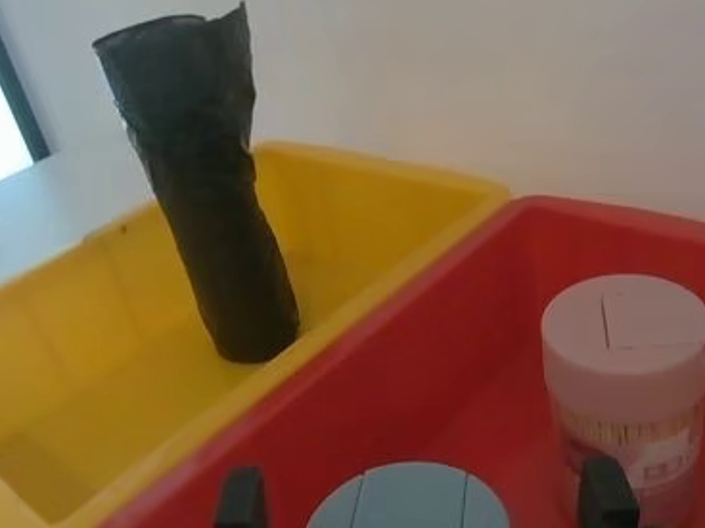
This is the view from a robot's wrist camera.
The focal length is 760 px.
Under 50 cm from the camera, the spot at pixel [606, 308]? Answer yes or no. Yes.
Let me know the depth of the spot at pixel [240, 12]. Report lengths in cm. 31.9 cm.
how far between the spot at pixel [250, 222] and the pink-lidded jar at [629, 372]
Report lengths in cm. 19.2 cm.
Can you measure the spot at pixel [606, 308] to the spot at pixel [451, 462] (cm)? 9.9 cm.
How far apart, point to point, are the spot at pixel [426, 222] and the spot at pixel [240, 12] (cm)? 13.0 cm.
